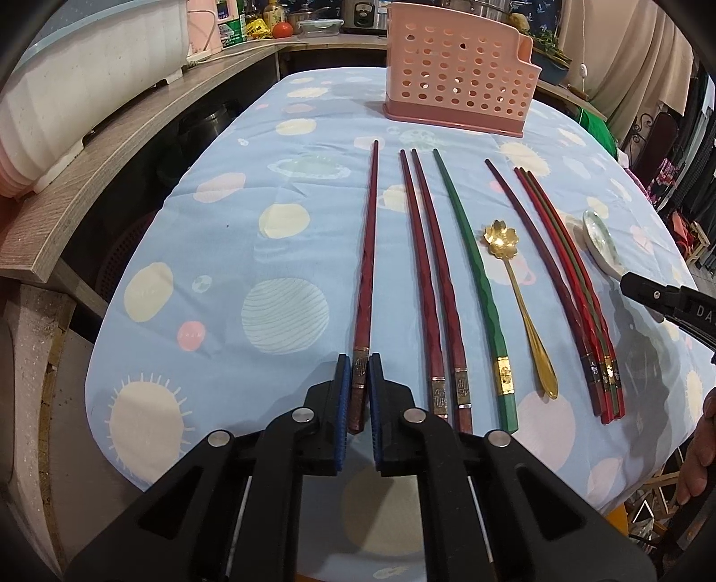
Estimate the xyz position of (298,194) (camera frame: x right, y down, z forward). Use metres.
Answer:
(-0.044, -0.070, 0.192)

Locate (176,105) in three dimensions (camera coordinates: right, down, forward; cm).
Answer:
(-20.0, -20.1, 20.0)

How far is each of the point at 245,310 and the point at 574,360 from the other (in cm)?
19.6

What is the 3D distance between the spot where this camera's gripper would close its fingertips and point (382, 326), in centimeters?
2.2

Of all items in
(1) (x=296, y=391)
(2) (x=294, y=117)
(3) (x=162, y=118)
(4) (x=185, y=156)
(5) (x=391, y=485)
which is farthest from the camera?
(4) (x=185, y=156)

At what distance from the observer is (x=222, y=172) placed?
0.214m

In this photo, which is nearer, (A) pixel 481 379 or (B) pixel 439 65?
(A) pixel 481 379

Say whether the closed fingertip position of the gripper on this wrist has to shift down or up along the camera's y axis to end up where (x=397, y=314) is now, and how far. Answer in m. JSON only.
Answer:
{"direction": "up", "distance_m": 0.022}

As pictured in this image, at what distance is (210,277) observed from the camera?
0.153 meters

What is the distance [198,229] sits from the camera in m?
0.175

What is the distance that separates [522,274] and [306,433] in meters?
0.158

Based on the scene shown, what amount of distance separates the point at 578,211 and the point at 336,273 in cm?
24.4

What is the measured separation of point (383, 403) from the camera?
0.277 feet

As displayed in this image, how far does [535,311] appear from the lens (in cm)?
14.3

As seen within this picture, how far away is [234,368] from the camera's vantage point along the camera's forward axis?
0.124 meters

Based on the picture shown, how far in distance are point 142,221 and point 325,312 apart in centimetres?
54.9

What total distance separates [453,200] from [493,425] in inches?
6.11

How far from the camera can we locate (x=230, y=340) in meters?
0.132

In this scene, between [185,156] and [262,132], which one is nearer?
[262,132]

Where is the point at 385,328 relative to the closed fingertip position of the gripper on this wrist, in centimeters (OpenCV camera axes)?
(1.4, -1.5, 0.7)

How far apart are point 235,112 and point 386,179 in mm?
583

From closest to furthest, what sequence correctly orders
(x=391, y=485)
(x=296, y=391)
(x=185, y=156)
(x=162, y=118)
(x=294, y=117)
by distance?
1. (x=391, y=485)
2. (x=296, y=391)
3. (x=162, y=118)
4. (x=294, y=117)
5. (x=185, y=156)

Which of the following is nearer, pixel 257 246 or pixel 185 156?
pixel 257 246

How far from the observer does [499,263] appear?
6.37 inches

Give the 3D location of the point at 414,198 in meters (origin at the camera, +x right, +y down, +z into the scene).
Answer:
(0.040, -0.067, 0.189)

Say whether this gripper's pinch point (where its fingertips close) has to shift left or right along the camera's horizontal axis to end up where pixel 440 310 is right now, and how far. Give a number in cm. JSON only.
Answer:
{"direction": "right", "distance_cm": 4.4}

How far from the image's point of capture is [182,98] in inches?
8.11
